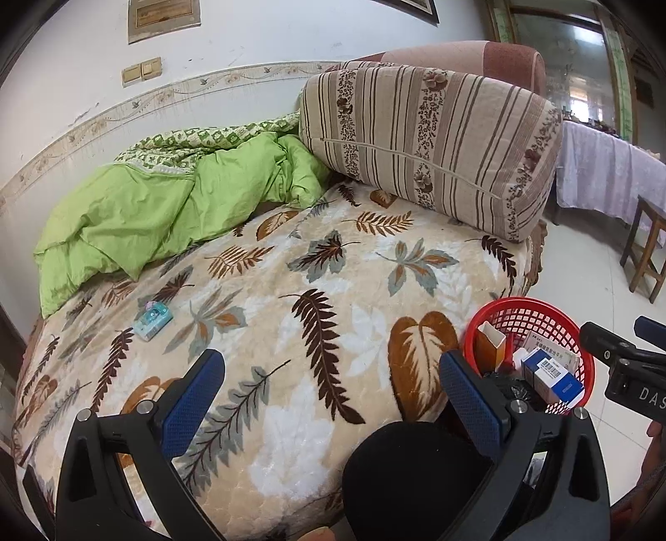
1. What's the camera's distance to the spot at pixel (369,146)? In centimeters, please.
62.6 centimeters
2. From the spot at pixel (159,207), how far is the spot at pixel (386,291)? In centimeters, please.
63.9 centimeters
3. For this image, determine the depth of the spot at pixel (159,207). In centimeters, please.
58.0 centimeters
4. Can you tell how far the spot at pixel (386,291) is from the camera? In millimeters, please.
384 millimeters
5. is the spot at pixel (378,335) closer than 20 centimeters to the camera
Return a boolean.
False
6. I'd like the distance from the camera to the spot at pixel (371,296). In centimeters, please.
38.1 centimeters
